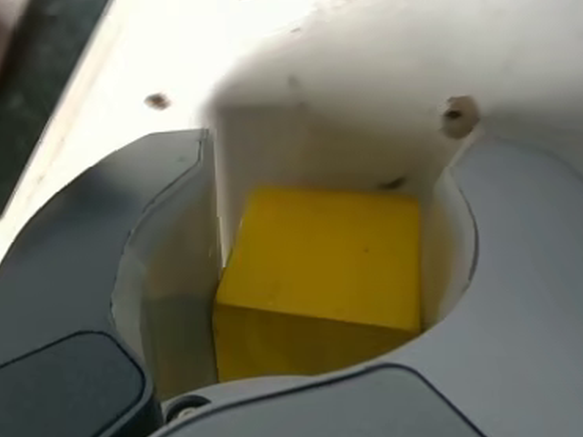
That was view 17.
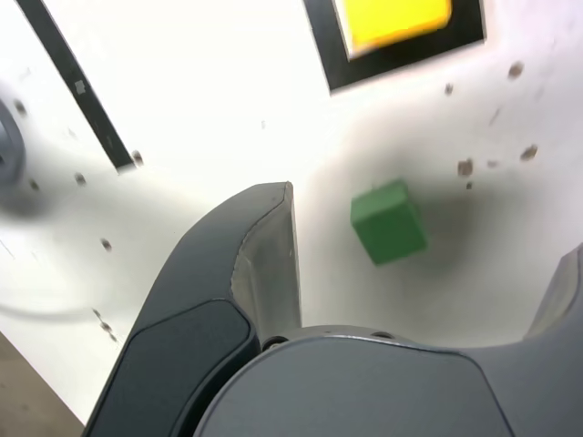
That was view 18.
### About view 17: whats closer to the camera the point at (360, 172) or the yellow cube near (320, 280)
the yellow cube near (320, 280)

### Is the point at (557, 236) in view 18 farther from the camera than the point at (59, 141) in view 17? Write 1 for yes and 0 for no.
1

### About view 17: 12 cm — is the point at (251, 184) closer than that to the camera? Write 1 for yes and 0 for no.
0

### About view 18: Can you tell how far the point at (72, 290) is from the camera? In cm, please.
approx. 38.1 cm

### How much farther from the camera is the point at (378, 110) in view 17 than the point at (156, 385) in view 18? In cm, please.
8.0 cm

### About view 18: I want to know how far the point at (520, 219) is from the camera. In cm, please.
approx. 25.9 cm

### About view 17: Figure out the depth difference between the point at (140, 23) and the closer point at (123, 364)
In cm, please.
approx. 6.8 cm

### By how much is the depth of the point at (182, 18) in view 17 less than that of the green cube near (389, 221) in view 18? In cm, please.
9.9 cm

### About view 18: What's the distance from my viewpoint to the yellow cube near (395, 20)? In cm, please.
approx. 20.0 cm

